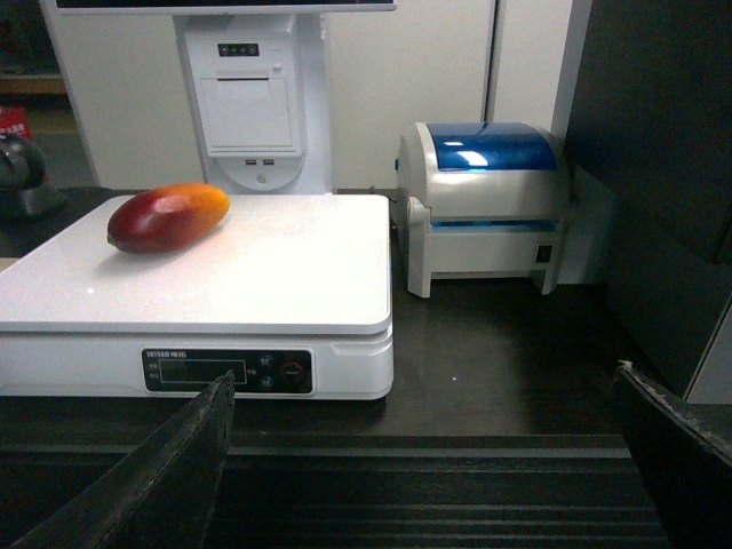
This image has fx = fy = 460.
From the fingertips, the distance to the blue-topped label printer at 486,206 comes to 41.1 cm.
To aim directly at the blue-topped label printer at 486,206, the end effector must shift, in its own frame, down.
